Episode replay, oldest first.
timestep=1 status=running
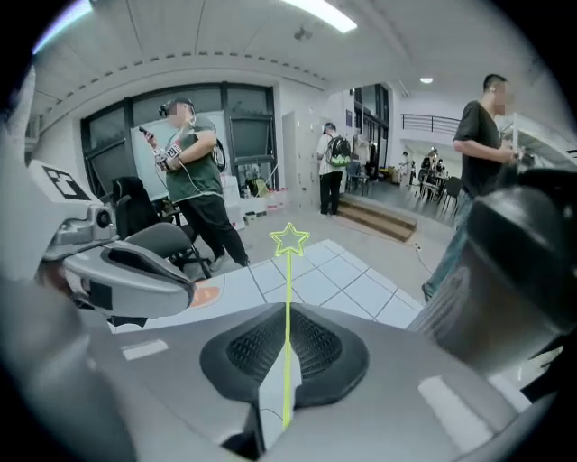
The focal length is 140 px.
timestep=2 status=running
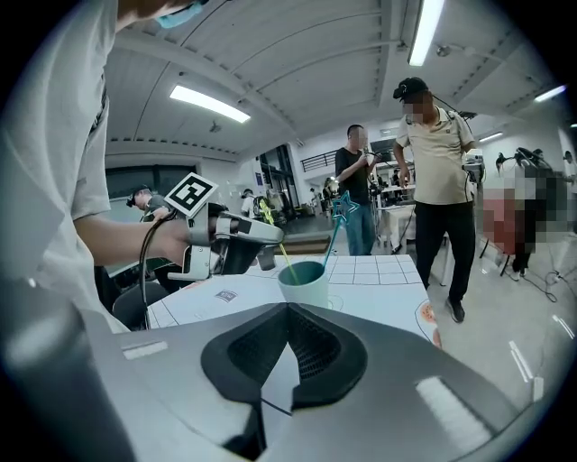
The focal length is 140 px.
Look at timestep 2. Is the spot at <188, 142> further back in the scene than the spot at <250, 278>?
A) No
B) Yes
B

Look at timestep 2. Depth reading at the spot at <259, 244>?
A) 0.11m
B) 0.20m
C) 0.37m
B

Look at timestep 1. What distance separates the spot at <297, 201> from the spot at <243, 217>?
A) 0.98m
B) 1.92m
A

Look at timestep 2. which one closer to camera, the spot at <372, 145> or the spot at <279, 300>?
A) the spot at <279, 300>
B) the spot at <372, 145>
A

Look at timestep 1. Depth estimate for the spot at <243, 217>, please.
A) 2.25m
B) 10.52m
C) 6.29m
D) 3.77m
A

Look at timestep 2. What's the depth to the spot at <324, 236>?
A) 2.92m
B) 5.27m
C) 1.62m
A

